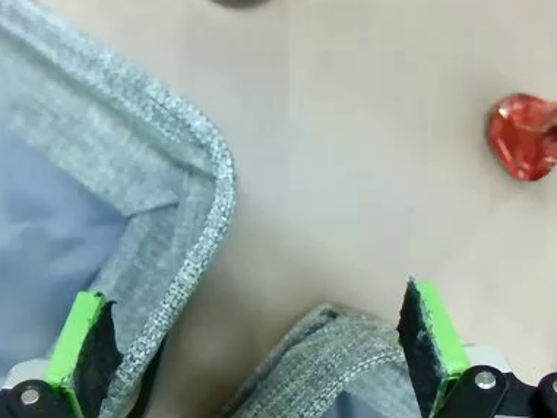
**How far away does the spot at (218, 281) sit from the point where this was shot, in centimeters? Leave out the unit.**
26.0

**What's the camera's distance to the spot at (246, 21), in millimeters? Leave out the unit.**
267

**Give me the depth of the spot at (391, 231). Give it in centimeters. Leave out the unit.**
27.9

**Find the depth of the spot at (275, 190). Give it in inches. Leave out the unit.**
10.5

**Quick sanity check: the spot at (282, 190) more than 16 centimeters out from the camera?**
yep

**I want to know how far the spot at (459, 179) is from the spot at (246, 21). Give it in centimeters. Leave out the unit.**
14.6

